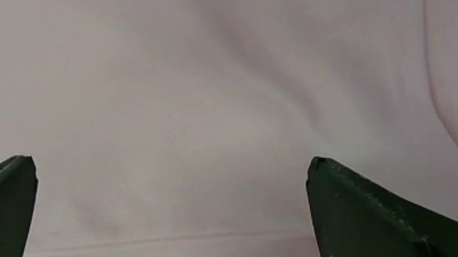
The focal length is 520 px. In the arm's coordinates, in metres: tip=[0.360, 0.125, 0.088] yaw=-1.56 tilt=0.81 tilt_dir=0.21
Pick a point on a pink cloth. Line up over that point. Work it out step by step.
Pink cloth: at (192, 11)
Going straight down, the gripper lands at: (212, 130)
Error right in the picture ~ -0.009 m
Error up in the picture ~ 0.052 m
Picture right, in the arm's axes = (cos(yaw), sin(yaw)) = (cos(-1.56), sin(-1.56)) = (0.011, -1.000)
Picture up, in the arm's axes = (-sin(yaw), cos(yaw)) = (1.000, 0.011)
Move = error right * picture right + error up * picture up = -0.009 * (0.011, -1.000) + 0.052 * (1.000, 0.011) = (0.052, 0.010) m
Target = tip + move = (0.360, 0.125) + (0.052, 0.010) = (0.412, 0.135) m
Length of the move = sqrt(0.052**2 + 0.010**2) = 0.053 m
Lined up already (within 0.02 m)? 0.053 >= 0.02, so no
